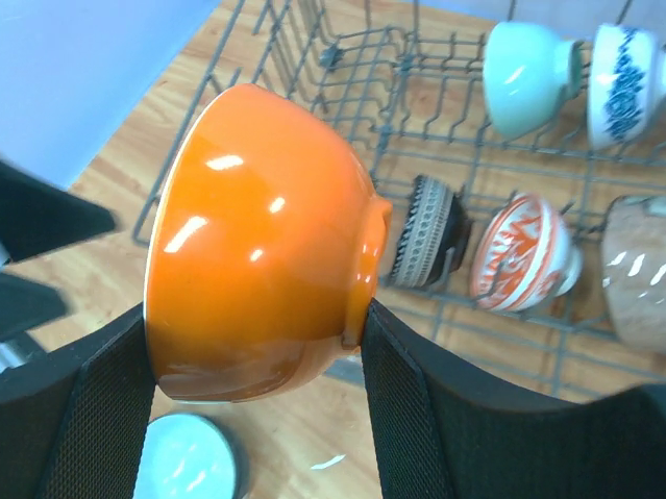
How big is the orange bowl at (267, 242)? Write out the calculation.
Physical size ≈ 9.1 cm
Edge pixels: (234, 400), (296, 106)
Size in pixels = sqrt((296 - 234)^2 + (400 - 106)^2) = 300 px
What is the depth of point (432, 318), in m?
0.476
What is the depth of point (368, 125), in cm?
59.9
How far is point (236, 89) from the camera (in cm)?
13.8
